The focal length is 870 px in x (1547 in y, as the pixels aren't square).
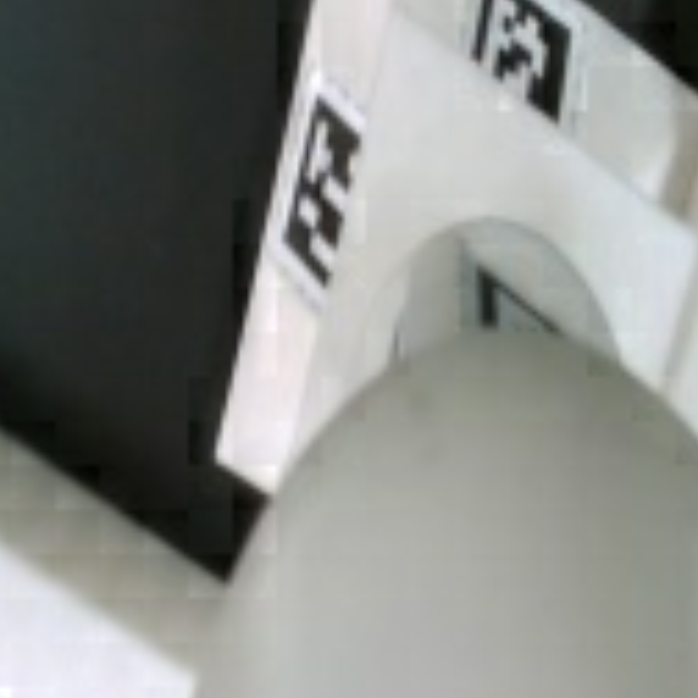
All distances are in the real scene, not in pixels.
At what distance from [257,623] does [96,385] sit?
5.98 inches

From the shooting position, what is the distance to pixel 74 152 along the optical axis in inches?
8.15

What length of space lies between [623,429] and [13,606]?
5.98 inches

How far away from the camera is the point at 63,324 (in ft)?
0.697

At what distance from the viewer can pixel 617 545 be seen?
66mm

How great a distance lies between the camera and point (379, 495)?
0.069m

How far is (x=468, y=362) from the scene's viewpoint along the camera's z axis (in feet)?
0.240

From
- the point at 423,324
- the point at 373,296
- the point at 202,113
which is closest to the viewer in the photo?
the point at 423,324

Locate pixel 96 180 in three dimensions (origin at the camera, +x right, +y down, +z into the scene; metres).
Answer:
(-0.056, -0.021, 0.208)

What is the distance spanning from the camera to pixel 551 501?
67mm

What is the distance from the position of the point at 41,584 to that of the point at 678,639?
0.152 meters

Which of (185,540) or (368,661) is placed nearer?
(368,661)

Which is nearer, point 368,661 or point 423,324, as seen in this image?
point 368,661

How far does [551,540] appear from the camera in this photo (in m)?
0.066

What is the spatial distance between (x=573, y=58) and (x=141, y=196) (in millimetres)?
99

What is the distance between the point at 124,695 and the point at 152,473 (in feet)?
0.114

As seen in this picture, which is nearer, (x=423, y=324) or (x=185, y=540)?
(x=423, y=324)

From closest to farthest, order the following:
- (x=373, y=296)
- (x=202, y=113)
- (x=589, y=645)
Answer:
(x=589, y=645) → (x=373, y=296) → (x=202, y=113)

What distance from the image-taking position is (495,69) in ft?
0.619

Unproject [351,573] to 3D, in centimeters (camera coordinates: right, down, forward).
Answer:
(0.0, 1.0, 6.7)

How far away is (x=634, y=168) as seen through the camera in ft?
0.621

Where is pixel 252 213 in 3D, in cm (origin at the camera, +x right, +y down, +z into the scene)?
(-2.2, -1.8, 20.7)
